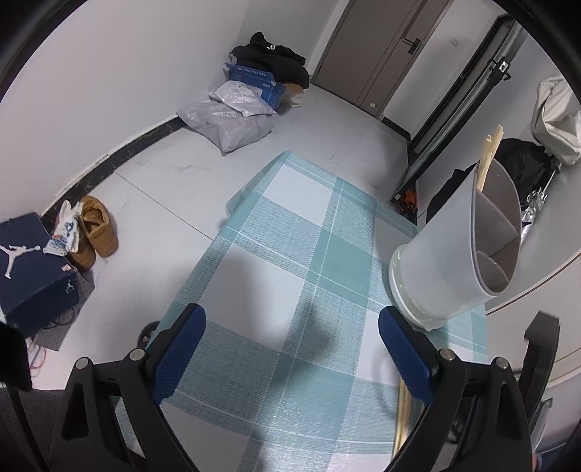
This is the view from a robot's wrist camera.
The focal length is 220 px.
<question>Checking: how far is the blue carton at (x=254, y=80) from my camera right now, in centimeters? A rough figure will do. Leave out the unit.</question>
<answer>92</answer>
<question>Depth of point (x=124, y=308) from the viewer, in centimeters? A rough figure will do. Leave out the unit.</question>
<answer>46</answer>
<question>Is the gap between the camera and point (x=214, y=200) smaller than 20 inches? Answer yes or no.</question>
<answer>No.</answer>
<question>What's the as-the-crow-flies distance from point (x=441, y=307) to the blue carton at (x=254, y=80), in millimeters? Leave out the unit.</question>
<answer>1235</answer>
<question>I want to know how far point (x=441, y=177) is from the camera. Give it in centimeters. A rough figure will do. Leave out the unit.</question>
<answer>94</answer>
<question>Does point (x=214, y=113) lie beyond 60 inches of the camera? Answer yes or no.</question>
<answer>No.</answer>
